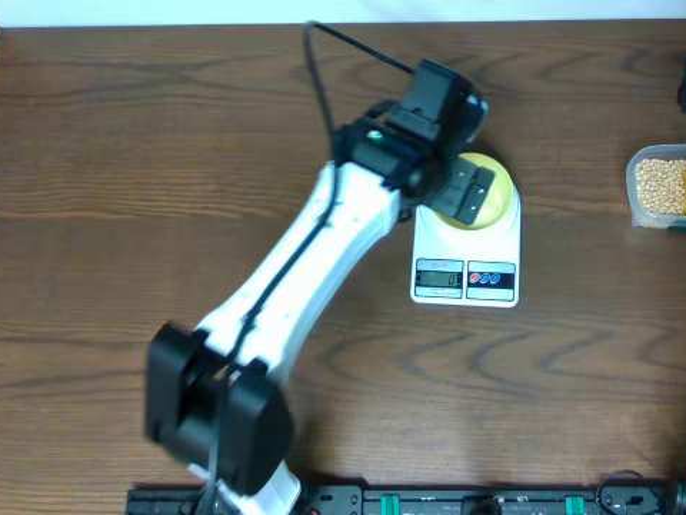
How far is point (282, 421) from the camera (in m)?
0.467
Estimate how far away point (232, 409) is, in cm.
43.1
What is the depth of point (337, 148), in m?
0.535
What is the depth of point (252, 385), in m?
0.422
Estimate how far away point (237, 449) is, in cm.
44.8
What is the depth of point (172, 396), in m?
0.451
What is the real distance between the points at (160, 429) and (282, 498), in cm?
21.8
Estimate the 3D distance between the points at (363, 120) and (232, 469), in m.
0.295
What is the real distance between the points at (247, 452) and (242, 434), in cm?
1.6
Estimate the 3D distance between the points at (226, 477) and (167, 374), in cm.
9.0
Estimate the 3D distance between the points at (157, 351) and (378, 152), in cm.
22.7
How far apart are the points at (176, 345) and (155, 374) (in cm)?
3.2
